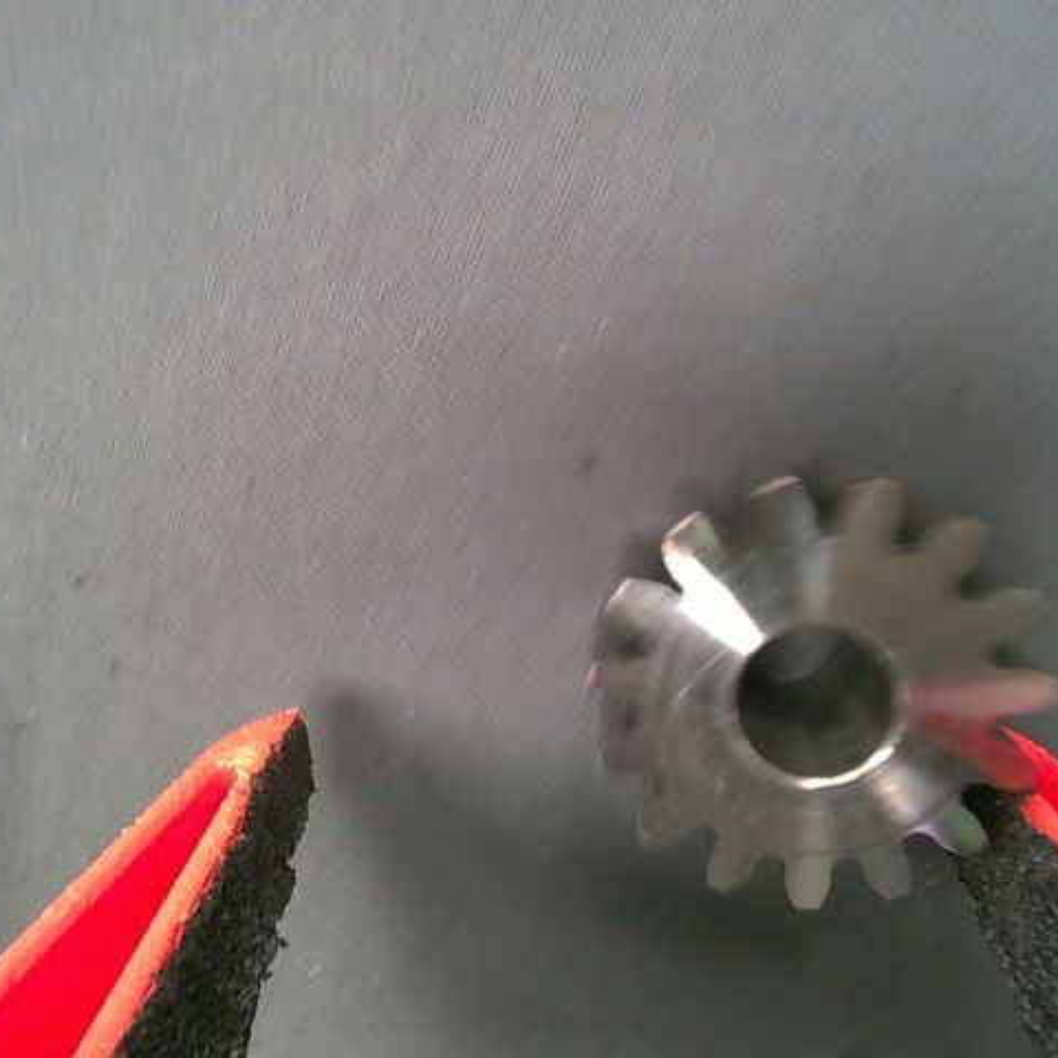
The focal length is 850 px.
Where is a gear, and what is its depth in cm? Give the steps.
Pixel: (805, 704)
Edge pixels: (602, 721), (997, 664)
Size in pixels = √((997 − 602)² + (721 − 664)²) = 399 px
True size ≈ 4.0 cm
Distance from the camera = focal length × true size ÷ size in pixels = 850 × 4.0 ÷ 399 = 8.5 cm
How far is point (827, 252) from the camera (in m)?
0.09
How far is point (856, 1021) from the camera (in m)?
0.11
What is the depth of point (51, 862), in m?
0.12
